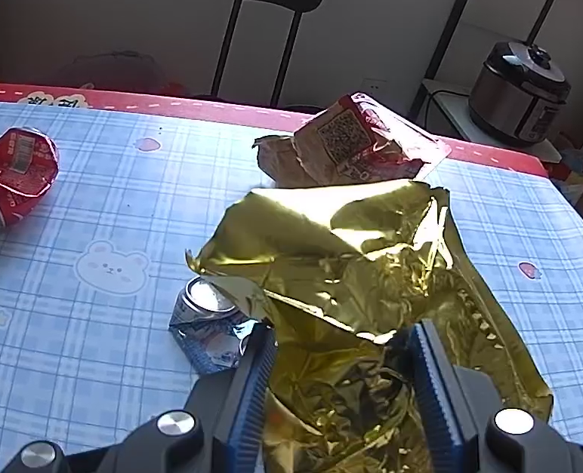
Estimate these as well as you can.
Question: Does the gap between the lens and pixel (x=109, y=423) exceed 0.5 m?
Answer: nope

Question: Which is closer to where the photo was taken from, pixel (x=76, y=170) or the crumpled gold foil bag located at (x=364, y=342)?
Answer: the crumpled gold foil bag located at (x=364, y=342)

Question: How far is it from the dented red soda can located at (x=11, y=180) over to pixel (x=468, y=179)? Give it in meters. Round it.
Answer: about 0.52 m

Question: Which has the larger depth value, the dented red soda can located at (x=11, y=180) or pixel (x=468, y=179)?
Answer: pixel (x=468, y=179)

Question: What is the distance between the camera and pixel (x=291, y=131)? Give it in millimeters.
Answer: about 555 mm

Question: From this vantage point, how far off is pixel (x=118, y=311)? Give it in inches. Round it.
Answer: about 14 in

